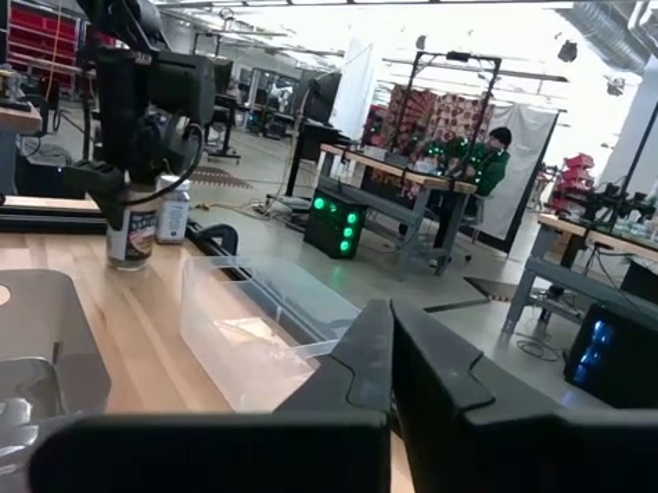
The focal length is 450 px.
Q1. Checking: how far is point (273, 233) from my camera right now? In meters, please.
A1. Around 4.0 m.

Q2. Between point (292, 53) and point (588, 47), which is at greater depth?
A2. Point (292, 53) is further away.

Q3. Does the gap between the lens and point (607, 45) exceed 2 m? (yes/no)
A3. Yes.

